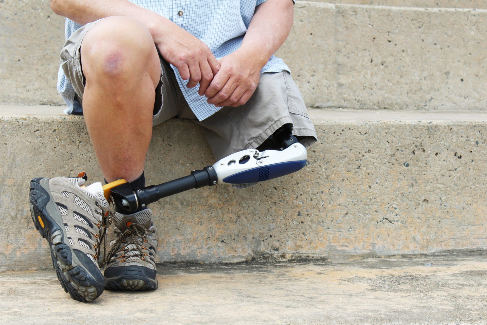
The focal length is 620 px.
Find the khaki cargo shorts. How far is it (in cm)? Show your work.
Position in the image: (224, 122)
Edges: (60, 63), (315, 133)
Size in the image = √((315 - 60)² + (133 - 63)²) = 264 px
Physical size ≈ 64.8 cm
Depth = focal length × physical size / size in the image = 620 × 64.8 / 264 = 152.2 cm
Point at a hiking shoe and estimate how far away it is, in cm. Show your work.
Position in the image: (72, 231)
Edges: (58, 177), (88, 301)
Size in the image = √((88 - 58)² + (301 - 177)²) = 128 px
Physical size ≈ 26.0 cm
Depth = focal length × physical size / size in the image = 620 × 26.0 / 128 = 125.9 cm
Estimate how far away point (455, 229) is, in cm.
172.7
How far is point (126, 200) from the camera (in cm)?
137.2
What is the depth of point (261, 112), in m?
1.504
